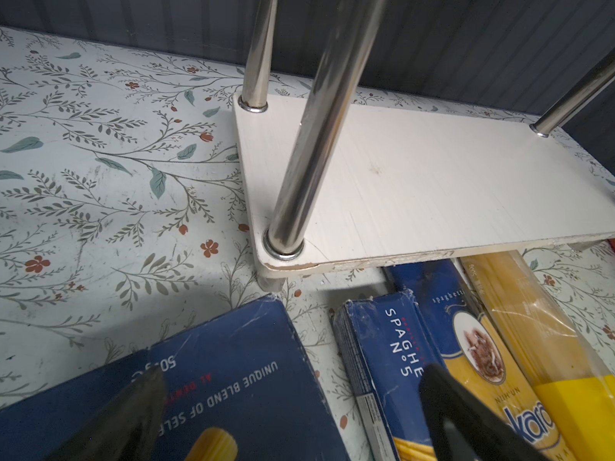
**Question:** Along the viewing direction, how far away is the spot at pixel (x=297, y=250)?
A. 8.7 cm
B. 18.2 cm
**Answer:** B. 18.2 cm

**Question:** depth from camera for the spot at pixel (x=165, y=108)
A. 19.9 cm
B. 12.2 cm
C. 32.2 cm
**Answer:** C. 32.2 cm

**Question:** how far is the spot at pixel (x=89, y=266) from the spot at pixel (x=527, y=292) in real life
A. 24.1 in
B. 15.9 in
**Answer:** B. 15.9 in

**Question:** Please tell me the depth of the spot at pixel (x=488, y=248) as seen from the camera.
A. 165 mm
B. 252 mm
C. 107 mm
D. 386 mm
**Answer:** B. 252 mm

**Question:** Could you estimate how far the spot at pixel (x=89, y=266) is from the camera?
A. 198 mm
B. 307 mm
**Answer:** A. 198 mm

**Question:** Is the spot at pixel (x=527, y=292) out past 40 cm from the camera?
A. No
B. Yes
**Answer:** A. No

